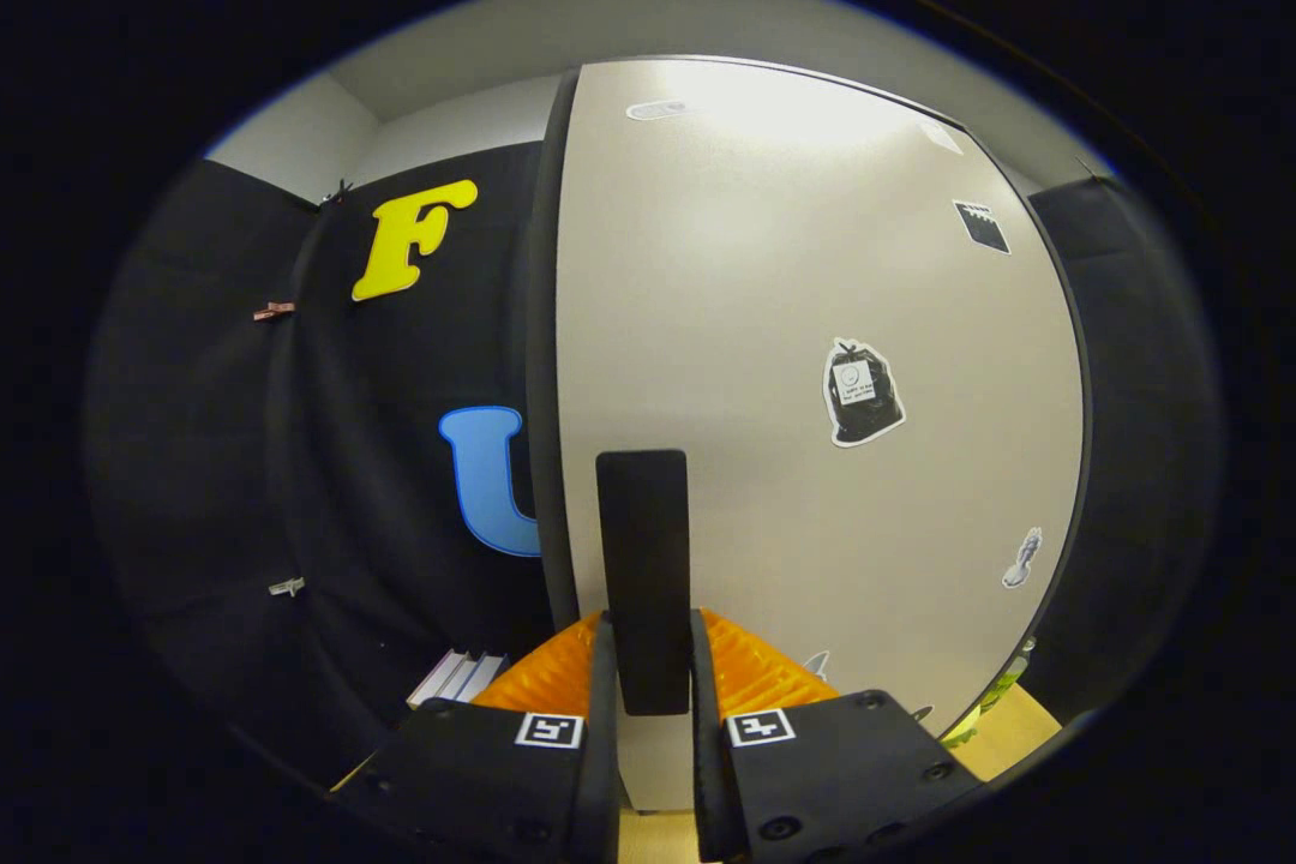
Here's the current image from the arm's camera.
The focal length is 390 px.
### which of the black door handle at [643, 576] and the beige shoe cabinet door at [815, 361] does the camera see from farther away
The more distant is the beige shoe cabinet door.

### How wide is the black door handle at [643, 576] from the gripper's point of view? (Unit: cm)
3.0 centimetres or so.

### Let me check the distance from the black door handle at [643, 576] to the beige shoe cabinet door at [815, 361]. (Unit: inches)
roughly 4.7 inches

